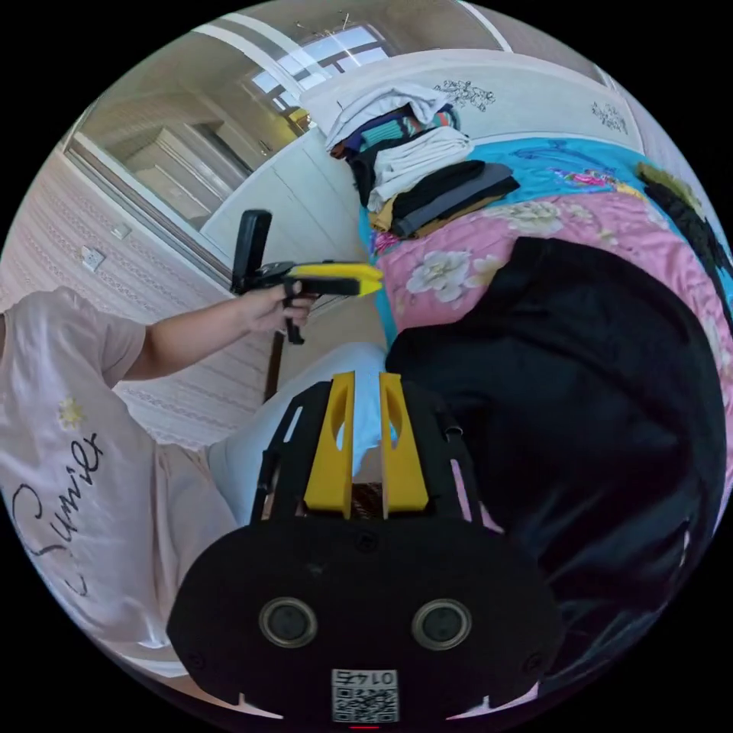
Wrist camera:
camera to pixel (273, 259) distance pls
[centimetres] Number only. 121.6
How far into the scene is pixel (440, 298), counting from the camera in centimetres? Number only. 36.7
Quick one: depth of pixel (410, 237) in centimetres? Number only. 47.3
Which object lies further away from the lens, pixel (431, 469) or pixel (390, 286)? pixel (390, 286)
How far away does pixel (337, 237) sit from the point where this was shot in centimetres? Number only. 117.3
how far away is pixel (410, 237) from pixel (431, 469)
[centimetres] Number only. 56.4
